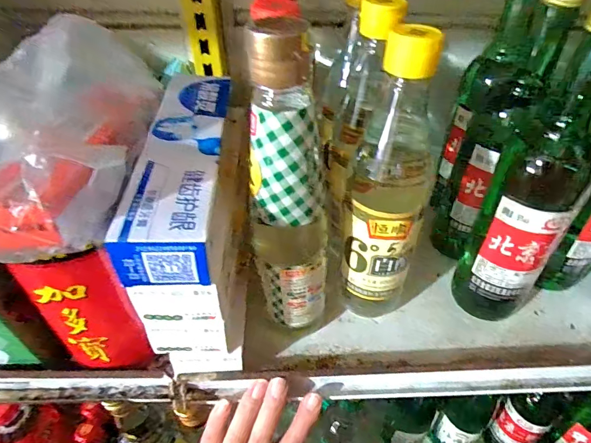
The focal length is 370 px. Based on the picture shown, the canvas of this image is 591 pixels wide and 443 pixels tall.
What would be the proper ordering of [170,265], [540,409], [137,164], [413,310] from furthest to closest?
[540,409], [413,310], [137,164], [170,265]

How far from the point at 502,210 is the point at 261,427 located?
0.847 ft

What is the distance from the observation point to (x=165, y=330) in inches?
10.36

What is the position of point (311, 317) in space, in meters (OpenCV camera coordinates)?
(0.014, 0.082, 0.319)

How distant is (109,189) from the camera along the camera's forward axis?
0.220m

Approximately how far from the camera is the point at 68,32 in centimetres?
25.3

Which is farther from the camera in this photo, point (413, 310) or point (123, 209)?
point (413, 310)

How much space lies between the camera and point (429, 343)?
32.6 centimetres

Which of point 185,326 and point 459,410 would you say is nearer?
point 185,326

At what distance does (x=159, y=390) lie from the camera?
1.083 ft

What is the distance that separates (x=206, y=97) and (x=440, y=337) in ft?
0.966

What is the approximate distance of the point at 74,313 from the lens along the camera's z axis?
264 millimetres

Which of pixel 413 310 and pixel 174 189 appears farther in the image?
pixel 413 310

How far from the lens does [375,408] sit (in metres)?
0.579

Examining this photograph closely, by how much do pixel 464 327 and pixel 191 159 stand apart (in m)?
0.279

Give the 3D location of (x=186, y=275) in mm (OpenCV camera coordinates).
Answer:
(-62, 31, 219)

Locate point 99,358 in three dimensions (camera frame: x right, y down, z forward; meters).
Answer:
(-0.152, 0.107, 0.301)

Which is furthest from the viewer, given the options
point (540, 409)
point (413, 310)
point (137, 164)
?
point (540, 409)

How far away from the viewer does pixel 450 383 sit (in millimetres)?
316

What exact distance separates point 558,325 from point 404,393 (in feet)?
0.541

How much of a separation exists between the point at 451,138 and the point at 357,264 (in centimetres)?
20.2

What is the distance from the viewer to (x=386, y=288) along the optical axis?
31.5cm

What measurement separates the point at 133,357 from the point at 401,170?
25.6cm
